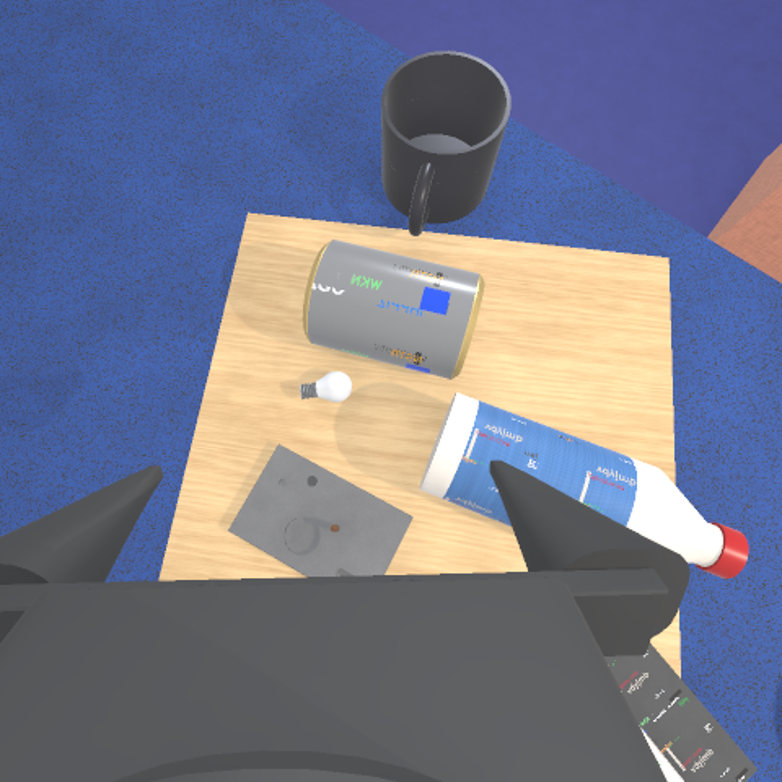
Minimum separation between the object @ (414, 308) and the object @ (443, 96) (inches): 1.0 inches
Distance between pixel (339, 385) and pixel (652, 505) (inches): 8.0 inches
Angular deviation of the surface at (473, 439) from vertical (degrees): 86°
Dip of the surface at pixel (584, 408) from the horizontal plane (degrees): 0°
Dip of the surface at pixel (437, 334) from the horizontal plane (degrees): 38°
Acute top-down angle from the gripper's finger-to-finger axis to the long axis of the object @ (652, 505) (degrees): 23°
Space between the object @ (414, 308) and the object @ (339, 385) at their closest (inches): 0.6 inches
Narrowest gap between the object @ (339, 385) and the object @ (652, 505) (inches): 2.7 inches
